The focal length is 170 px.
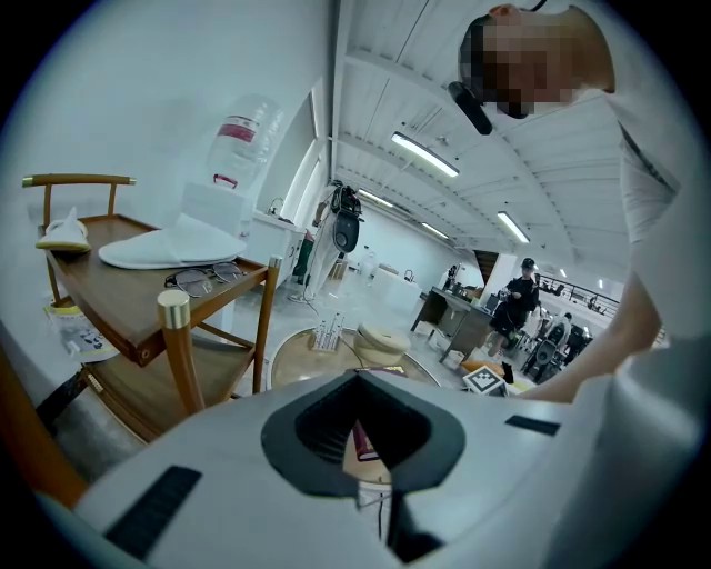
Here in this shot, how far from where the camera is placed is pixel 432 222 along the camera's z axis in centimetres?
486.9

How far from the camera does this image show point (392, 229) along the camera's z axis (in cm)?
491.1

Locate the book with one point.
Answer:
(364, 441)

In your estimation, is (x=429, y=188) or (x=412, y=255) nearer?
(x=429, y=188)

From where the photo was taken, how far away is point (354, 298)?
3050 millimetres

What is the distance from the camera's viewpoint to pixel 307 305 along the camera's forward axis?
1.963 m

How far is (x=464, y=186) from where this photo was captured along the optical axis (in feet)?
9.695

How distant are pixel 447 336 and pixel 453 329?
0.482ft

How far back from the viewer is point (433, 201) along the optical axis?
431.1cm

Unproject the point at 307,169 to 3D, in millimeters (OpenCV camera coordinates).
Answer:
(-1008, -2457, 2989)

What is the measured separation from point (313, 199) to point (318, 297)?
3478 mm

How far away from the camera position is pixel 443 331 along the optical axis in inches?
88.85

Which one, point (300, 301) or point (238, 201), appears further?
point (300, 301)

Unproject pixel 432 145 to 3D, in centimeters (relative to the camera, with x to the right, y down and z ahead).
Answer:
(133.8, -248.9, 224.5)

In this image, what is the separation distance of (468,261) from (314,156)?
5374 millimetres

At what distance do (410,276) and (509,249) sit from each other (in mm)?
3382

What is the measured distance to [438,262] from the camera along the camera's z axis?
4991 mm

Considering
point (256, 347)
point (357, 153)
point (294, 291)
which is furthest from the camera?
point (357, 153)
